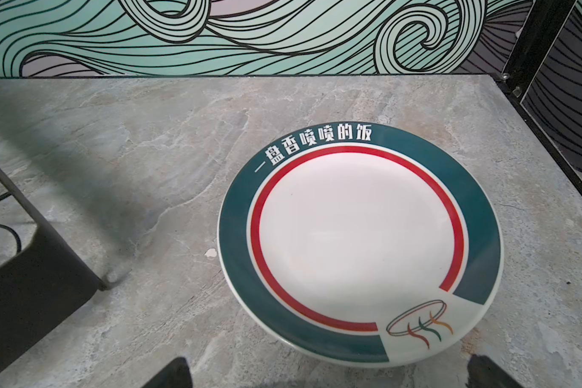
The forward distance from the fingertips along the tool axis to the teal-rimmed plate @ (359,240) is 0.120m.
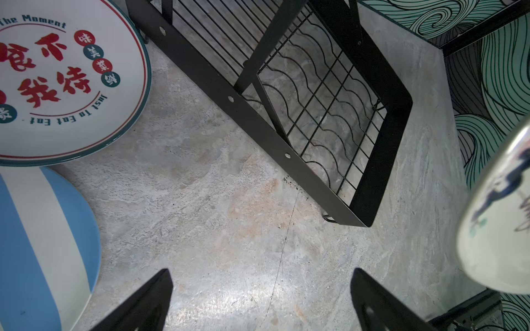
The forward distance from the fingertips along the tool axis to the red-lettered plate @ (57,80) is 0.158m.
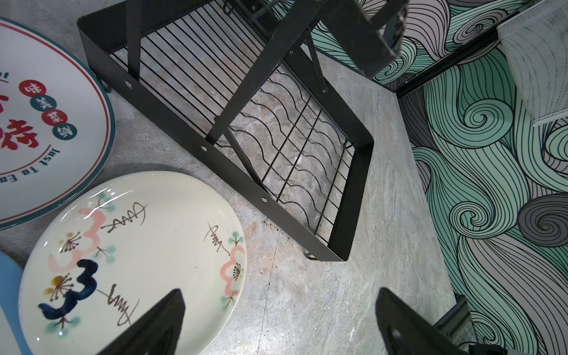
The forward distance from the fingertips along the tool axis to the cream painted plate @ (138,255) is 0.105m.
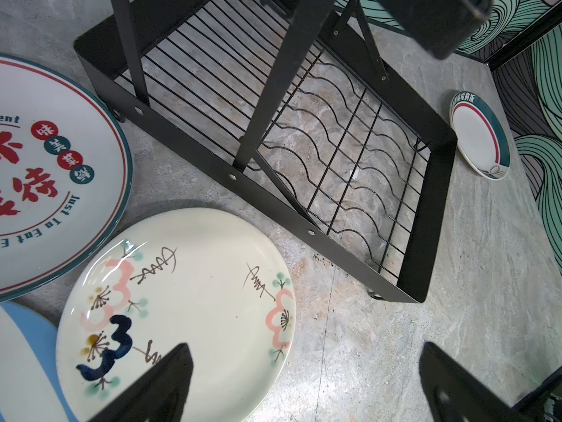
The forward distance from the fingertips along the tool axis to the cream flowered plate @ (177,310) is 0.110m.
